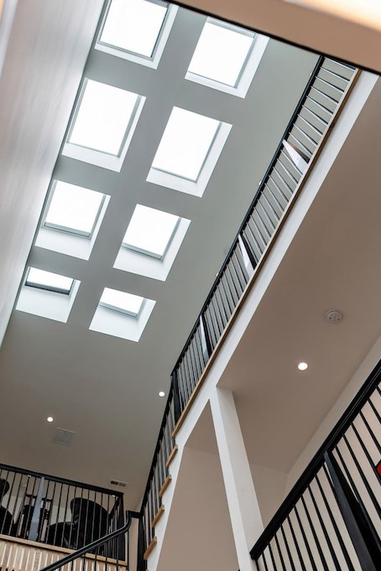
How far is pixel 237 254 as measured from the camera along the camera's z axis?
6393mm

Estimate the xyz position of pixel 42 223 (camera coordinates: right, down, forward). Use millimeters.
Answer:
(-2279, -957, 8902)

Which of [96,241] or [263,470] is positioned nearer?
[263,470]

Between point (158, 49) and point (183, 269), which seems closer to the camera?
point (158, 49)

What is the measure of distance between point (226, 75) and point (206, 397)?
4.56 meters

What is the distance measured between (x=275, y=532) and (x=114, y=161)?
5.71 m

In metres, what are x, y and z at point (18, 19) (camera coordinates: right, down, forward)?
(-0.49, -0.77, 1.65)

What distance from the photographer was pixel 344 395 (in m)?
5.67

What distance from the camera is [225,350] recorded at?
5617 millimetres

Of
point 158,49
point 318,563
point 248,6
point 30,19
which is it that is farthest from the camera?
point 158,49

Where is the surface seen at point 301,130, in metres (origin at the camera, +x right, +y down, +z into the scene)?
(1.07, -1.49, 5.64)

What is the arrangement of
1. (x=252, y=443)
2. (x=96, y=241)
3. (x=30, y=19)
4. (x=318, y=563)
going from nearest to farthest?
(x=30, y=19) → (x=318, y=563) → (x=252, y=443) → (x=96, y=241)

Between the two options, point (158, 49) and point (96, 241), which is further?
point (96, 241)

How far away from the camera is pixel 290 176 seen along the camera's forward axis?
218 inches

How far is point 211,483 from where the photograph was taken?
5.77 metres

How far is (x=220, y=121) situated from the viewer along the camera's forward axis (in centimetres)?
787

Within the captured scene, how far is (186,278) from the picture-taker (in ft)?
30.1

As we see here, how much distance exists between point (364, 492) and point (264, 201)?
2848 millimetres

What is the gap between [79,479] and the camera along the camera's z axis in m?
11.0

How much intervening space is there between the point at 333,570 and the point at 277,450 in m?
1.39

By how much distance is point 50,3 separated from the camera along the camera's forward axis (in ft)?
7.29

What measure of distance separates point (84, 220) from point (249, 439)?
15.6 ft

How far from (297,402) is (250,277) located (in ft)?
4.33
